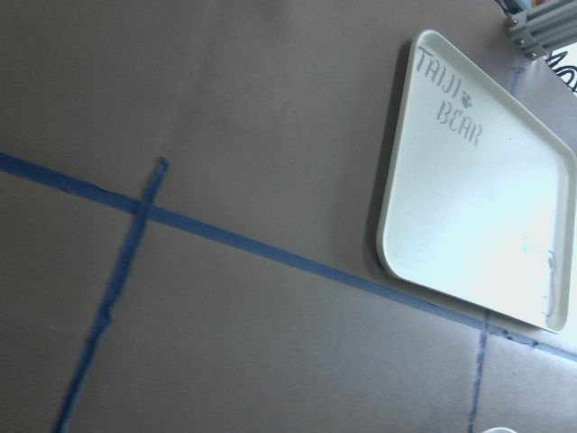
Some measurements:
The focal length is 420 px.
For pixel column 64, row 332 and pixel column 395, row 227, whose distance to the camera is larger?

pixel column 395, row 227

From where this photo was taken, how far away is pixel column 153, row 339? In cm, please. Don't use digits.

twenty-seven centimetres

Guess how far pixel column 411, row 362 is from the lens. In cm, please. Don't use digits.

thirty-nine centimetres

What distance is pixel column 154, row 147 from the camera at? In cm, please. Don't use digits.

twenty-nine centimetres

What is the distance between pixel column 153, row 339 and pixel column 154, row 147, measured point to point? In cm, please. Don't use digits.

thirteen centimetres

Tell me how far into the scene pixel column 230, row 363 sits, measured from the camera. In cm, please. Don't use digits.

thirty centimetres

